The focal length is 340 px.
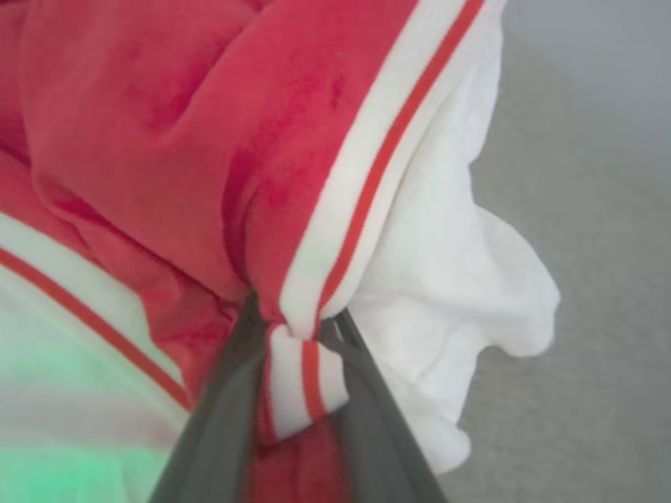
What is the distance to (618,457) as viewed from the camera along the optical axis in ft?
0.568

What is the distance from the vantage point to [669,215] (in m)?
0.252

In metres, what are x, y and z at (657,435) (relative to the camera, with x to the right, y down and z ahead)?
(0.166, 0.095, 0.188)

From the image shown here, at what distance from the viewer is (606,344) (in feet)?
0.612

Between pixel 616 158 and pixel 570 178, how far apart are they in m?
0.062

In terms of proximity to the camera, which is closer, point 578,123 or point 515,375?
point 515,375

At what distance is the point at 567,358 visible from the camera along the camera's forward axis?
17.3 centimetres

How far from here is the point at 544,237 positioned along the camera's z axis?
18.8cm

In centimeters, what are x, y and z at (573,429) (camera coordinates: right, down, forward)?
(10.8, 8.1, 16.6)

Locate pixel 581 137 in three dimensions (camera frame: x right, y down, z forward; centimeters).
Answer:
(15.7, -7.3, 23.0)

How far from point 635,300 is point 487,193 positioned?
0.112m

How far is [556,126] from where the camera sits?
220mm

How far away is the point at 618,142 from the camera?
249mm

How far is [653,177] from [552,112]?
0.102m

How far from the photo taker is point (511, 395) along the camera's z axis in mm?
156

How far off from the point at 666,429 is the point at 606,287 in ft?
0.265

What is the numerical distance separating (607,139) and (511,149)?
10.1 cm

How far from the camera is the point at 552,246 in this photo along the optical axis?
18.8cm

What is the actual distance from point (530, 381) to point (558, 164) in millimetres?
127
